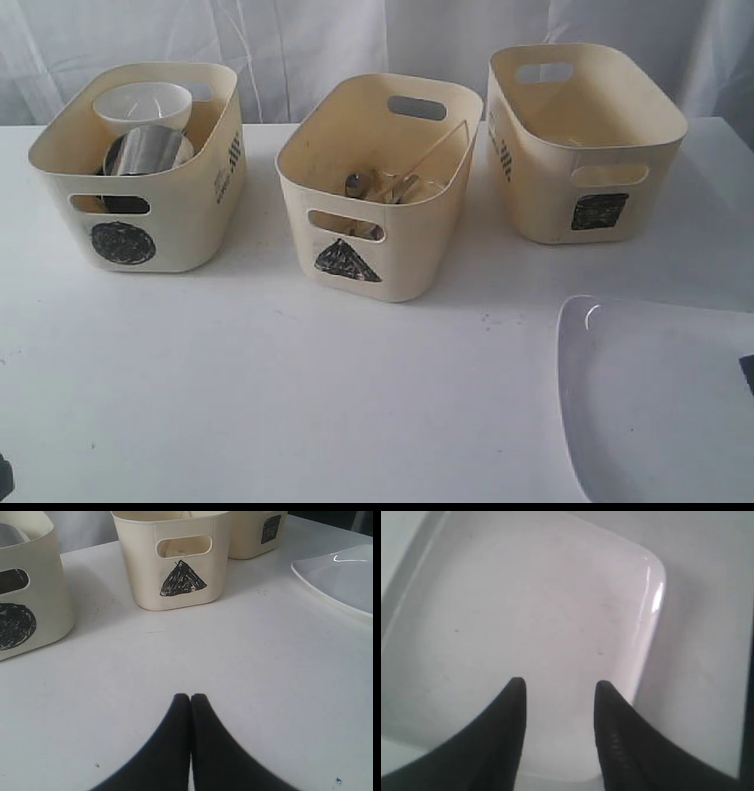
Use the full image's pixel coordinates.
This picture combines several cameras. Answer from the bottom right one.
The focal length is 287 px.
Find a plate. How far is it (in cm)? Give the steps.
Pixel: (527, 599)
Edges: (401, 603), (639, 674)
Apparent span = √((639 - 401)² + (674 - 603)²) = 248 px
Actual span ≈ 23.9 cm
Distance = focal length · actual span / apparent span = 287 · 23.9 / 248 = 27.7 cm
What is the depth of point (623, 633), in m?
0.300
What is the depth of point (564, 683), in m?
0.281
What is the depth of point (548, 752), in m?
0.266
